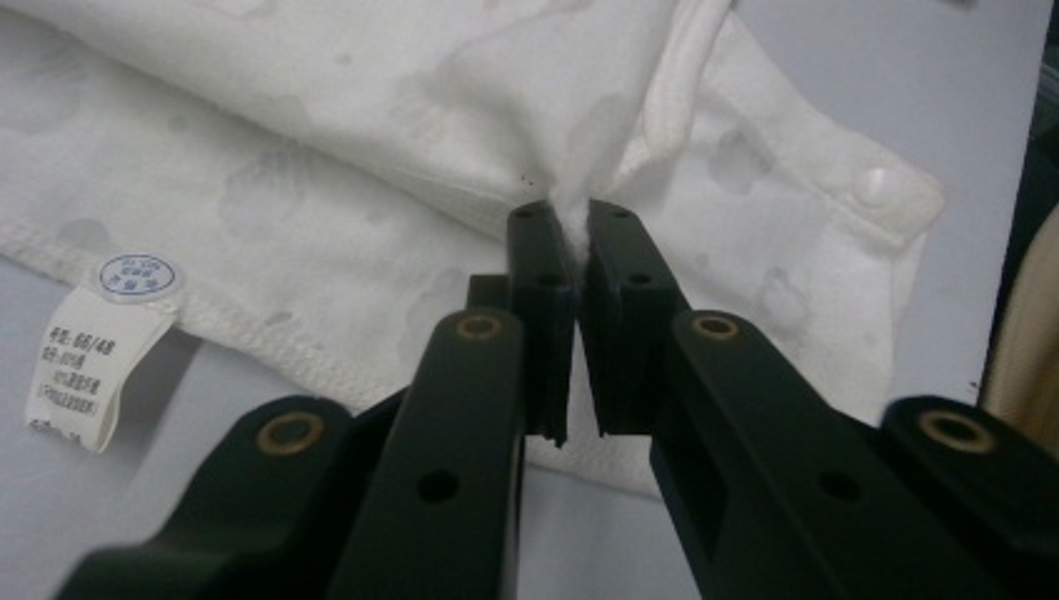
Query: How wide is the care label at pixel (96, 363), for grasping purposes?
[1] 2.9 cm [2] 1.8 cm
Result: [2] 1.8 cm
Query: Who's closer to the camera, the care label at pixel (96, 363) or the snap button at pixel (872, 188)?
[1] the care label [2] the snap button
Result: [1] the care label
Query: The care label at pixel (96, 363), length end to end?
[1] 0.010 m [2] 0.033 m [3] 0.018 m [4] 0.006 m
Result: [2] 0.033 m
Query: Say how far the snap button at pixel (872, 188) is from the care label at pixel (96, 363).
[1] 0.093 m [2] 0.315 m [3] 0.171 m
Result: [3] 0.171 m
